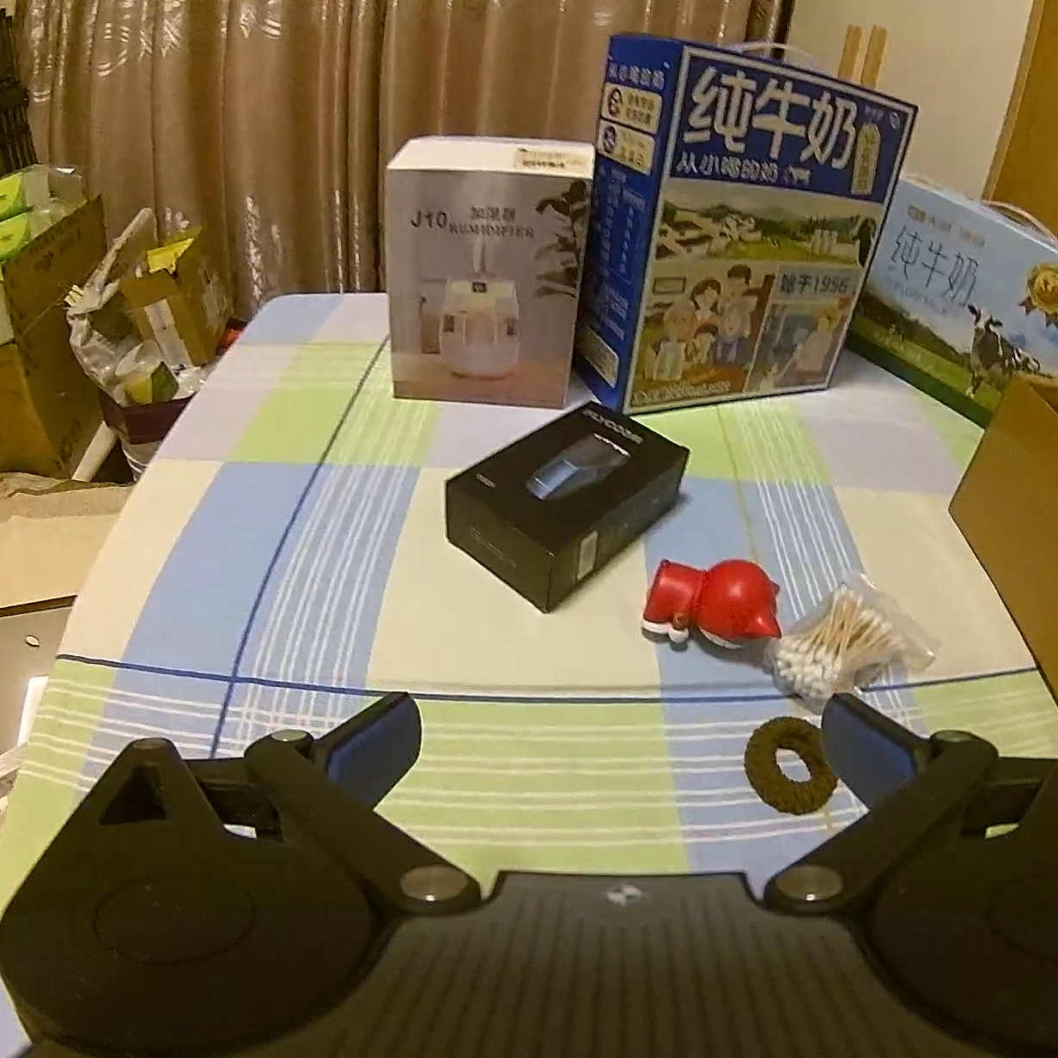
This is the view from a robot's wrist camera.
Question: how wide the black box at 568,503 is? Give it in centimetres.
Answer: 8.9 centimetres

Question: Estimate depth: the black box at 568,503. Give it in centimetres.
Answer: 34.1 centimetres

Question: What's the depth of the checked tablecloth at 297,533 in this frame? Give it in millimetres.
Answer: 354 millimetres

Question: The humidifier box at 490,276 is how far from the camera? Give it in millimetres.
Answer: 400 millimetres

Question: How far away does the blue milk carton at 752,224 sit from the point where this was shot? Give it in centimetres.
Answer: 40.6 centimetres

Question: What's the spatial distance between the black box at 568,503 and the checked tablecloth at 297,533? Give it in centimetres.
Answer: 16.9 centimetres

